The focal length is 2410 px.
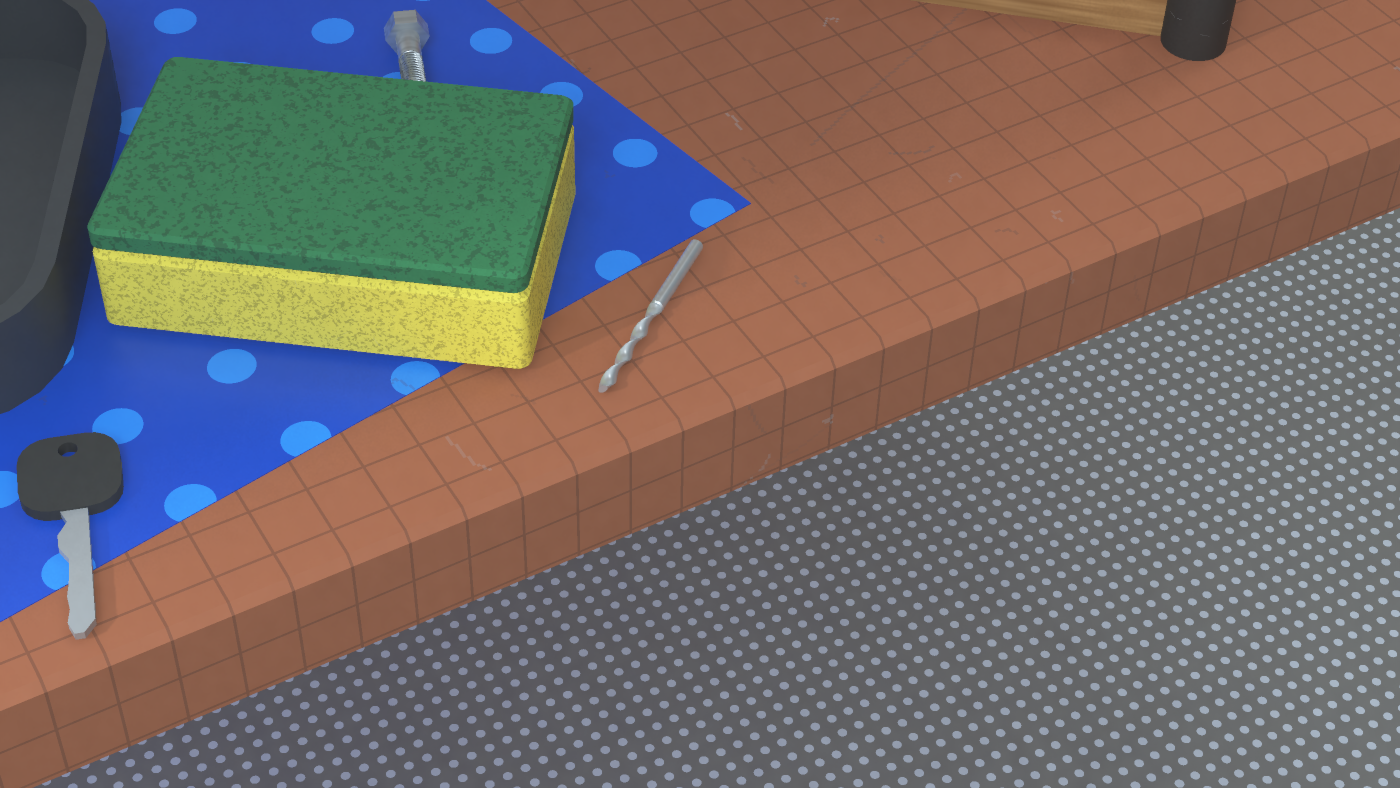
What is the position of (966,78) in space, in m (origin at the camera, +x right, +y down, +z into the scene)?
(0.065, -0.077, 0.590)

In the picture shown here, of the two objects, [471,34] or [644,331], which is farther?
[471,34]

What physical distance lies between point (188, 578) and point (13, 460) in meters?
0.05

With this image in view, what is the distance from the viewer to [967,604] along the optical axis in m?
1.37

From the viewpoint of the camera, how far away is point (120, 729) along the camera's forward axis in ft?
1.55

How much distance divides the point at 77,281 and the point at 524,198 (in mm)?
100

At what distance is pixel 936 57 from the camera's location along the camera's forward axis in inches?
23.46

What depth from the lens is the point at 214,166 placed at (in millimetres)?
516

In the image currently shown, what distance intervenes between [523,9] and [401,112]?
0.09 metres

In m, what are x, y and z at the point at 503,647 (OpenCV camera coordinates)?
(-0.109, 0.141, 1.338)

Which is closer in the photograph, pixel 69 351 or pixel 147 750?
pixel 69 351

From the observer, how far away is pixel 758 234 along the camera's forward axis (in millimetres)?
548

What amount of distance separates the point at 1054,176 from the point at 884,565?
0.83 metres

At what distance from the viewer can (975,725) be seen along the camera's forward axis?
1.31 meters

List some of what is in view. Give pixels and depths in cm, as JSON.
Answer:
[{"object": "key", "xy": [72, 502], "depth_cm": 48.3}, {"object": "bolt", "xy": [408, 42], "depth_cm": 58.3}]

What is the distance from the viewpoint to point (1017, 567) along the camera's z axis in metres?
1.39

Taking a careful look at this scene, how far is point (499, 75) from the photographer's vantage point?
0.59 meters

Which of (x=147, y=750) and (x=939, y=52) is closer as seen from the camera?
(x=939, y=52)
